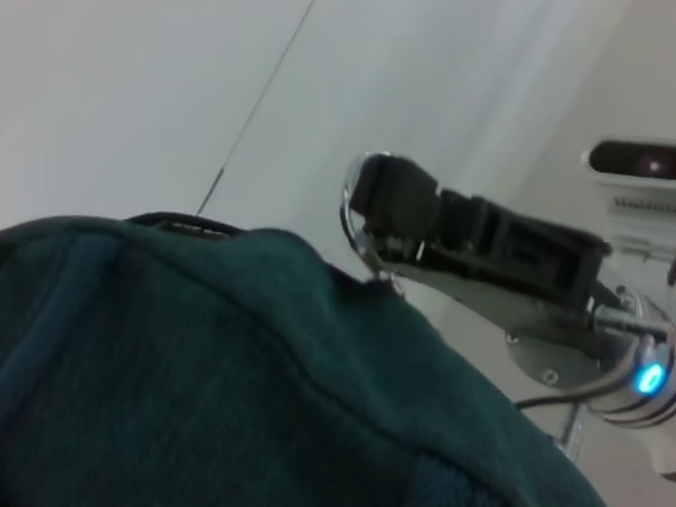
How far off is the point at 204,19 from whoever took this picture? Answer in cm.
roughly 60.6 centimetres
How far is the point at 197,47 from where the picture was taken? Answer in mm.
roughly 617 millimetres
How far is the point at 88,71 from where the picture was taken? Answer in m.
roughly 0.539 metres
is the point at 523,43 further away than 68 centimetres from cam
yes
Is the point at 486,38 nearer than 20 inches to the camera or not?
no
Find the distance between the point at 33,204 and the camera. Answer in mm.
roughly 564 millimetres
